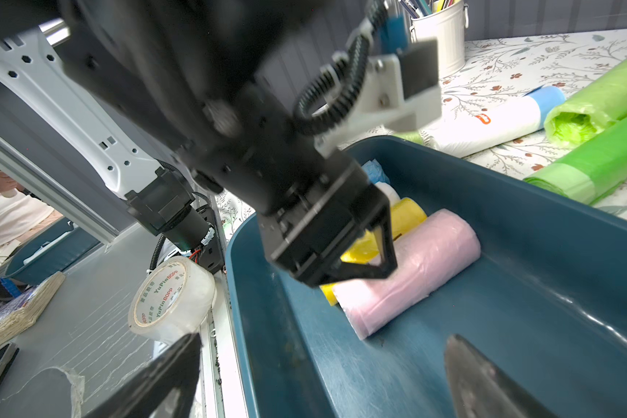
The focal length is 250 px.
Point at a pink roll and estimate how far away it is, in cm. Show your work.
Location: (441, 247)
Endpoints: (346, 316), (469, 225)
Size in pixels = sqrt((469 - 346)^2 + (316 - 225)^2) = 153 px
Physical size: about 12.6 cm
Distance from the camera = focal length * physical size / size in pixels = 250 * 12.6 / 153 = 20.6 cm
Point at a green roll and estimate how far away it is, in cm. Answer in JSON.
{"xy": [594, 175], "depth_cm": 21.0}
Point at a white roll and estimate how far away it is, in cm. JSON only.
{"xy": [176, 312], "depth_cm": 29.7}
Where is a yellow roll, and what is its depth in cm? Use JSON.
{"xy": [409, 216], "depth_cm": 24.9}
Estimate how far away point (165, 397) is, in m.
0.08
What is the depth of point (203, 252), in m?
0.43
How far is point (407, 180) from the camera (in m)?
0.31
